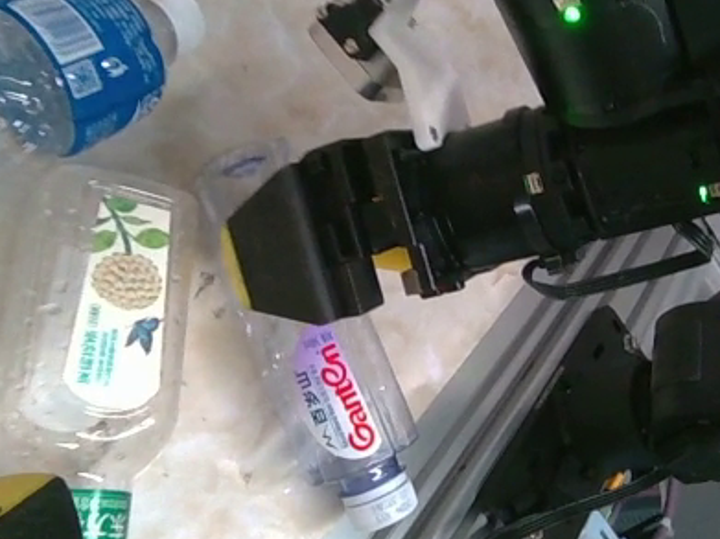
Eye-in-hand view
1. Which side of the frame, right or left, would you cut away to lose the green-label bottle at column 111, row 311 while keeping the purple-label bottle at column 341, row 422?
Left
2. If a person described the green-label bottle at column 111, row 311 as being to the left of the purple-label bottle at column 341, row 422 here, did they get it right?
Yes
